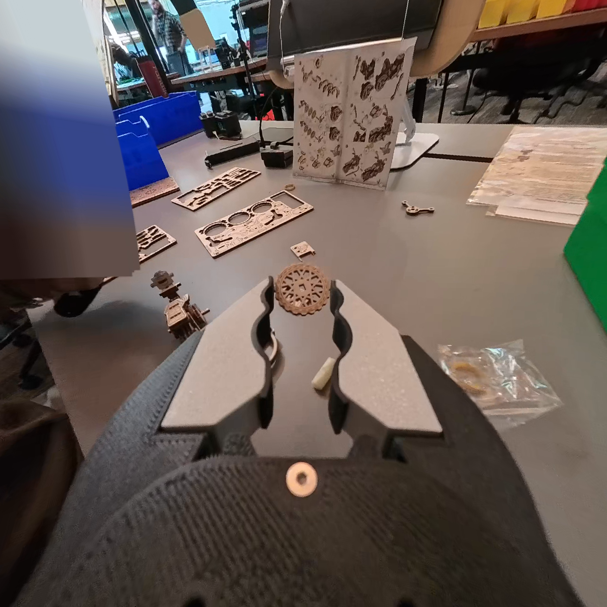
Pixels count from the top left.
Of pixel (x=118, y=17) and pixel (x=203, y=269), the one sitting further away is pixel (x=118, y=17).
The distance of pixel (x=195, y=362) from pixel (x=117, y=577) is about 4.8 cm.
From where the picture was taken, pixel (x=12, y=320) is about 152.9 cm away.
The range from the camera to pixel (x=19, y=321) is 150.5 cm.
